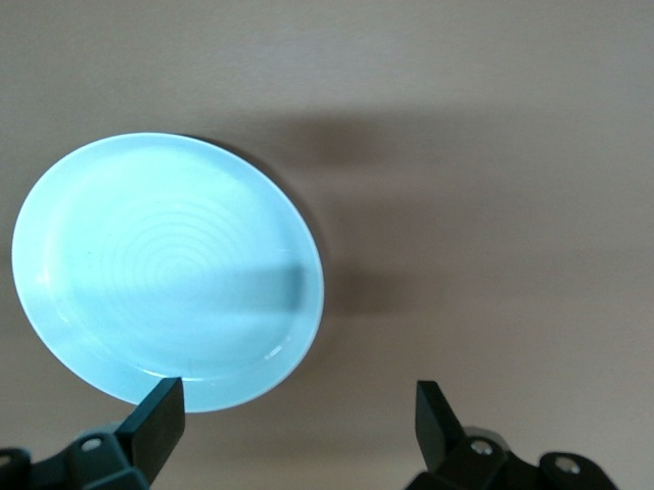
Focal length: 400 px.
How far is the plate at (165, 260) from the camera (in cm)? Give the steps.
Actual size ≈ 19.0 cm
Edge pixels: (12, 248), (323, 293)
Size in pixels = √((323 − 12)² + (293 − 248)²) = 314 px
Distance from the camera = focal length × actual size ÷ size in pixels = 400 × 19.0 ÷ 314 = 24.2 cm
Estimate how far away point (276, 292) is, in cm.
25.6
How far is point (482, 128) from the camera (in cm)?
23.0
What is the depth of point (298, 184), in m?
0.239
